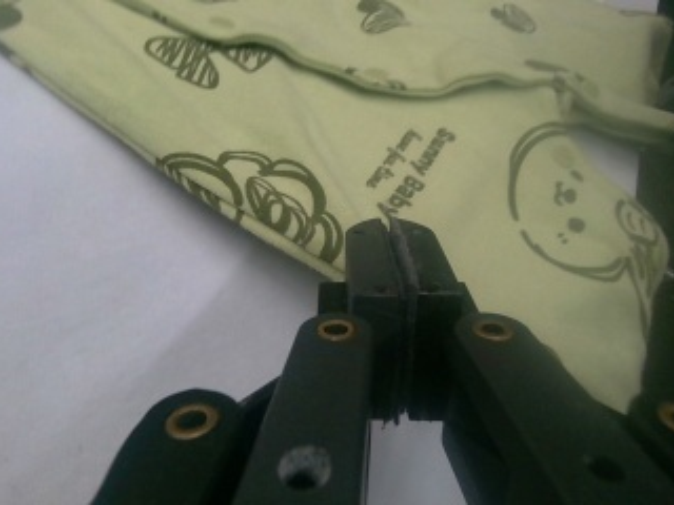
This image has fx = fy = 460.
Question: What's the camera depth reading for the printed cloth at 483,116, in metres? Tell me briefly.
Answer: 0.183 meters from the camera.

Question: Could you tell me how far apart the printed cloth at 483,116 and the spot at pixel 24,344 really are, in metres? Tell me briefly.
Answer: About 0.170 meters, straight-line.

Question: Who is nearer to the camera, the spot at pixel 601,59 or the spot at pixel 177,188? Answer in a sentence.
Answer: The spot at pixel 177,188 is closer.

